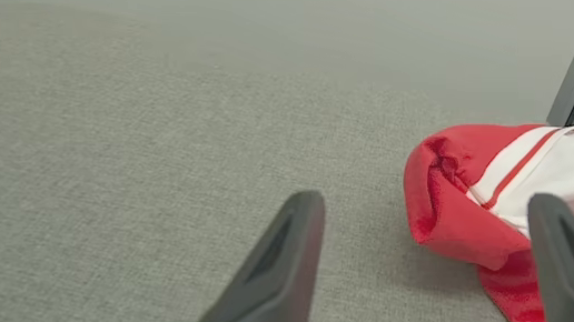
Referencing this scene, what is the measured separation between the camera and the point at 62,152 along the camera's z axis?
313 mm

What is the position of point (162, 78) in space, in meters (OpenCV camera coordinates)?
(-0.078, -0.055, 0.396)

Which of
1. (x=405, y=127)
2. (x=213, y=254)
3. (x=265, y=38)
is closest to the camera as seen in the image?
(x=213, y=254)

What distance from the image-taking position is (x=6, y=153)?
0.31 meters

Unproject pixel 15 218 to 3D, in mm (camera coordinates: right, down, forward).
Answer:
(-113, 25, 271)

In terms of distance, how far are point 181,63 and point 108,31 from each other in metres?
0.07

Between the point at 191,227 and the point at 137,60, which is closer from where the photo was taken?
the point at 191,227

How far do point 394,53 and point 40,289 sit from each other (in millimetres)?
580

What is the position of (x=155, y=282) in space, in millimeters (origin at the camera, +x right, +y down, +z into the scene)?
(-52, 50, 243)

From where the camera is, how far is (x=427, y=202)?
22.1 cm

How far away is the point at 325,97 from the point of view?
0.40 meters

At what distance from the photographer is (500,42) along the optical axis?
26.87 inches

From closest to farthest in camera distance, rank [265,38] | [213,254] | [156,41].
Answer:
1. [213,254]
2. [156,41]
3. [265,38]

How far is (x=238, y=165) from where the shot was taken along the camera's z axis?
31.4cm

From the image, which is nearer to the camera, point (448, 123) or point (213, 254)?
point (213, 254)

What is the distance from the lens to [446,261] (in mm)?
260

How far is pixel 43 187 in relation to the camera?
28.9 centimetres

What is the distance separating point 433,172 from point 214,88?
208 mm

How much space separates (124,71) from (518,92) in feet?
1.71

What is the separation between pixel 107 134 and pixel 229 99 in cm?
8.2

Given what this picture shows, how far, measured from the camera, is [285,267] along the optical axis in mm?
86

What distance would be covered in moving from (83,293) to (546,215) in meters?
0.20

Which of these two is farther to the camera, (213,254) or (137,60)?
(137,60)
